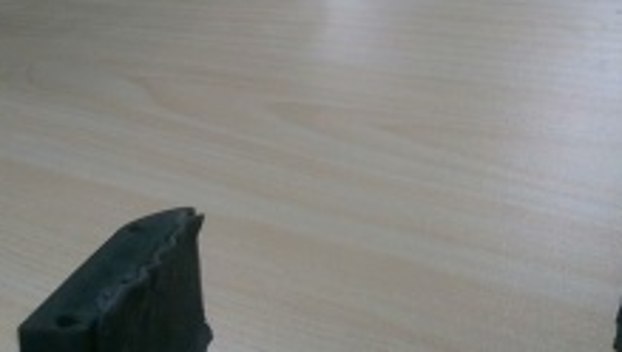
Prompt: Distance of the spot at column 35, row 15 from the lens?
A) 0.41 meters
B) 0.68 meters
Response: A

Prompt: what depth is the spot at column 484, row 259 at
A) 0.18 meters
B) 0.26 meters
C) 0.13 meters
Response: A

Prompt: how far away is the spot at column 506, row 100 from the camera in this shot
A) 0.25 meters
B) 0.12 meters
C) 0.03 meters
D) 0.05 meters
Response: A

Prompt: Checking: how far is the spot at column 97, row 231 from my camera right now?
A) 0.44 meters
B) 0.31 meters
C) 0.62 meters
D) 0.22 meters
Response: D

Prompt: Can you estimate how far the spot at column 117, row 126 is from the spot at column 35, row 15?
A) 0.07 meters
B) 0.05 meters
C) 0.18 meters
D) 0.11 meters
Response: C

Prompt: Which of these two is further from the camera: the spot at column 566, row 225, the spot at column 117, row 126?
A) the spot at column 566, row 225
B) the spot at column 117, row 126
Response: B

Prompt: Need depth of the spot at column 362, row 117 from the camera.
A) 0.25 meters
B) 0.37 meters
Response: A

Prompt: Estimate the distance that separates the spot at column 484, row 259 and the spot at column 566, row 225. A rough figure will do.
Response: 0.03 meters

